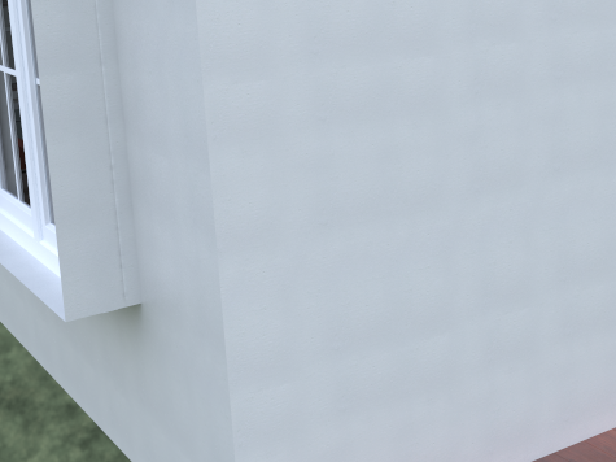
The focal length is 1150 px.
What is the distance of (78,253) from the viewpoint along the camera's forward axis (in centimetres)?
395

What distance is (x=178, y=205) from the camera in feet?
11.9

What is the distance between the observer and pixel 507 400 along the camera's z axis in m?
4.08

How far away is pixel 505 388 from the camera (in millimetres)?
4058

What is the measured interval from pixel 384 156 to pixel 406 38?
0.38m

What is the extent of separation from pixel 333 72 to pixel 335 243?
53 cm

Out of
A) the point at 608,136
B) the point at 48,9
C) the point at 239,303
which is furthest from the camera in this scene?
the point at 608,136

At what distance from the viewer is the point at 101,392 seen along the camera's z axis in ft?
15.6

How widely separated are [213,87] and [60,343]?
2228 mm

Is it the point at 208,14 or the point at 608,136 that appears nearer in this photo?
the point at 208,14

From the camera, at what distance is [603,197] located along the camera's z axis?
411 centimetres

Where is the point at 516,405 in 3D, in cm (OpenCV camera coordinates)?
(74, 61, 410)

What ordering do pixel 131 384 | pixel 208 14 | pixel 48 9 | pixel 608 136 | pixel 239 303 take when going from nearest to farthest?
pixel 208 14 → pixel 239 303 → pixel 48 9 → pixel 608 136 → pixel 131 384

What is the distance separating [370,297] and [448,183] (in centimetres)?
45

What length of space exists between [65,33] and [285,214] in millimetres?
969

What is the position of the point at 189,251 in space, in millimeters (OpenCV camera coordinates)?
(-357, 57, 3603)

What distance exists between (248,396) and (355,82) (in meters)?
0.99

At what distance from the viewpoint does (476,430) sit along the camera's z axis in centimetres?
403

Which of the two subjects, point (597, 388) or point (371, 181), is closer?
point (371, 181)

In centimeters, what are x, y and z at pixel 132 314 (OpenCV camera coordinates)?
(-61, 29, 422)

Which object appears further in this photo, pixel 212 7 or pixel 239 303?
pixel 239 303

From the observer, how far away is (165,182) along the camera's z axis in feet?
12.1

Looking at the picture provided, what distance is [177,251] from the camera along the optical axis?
12.2ft
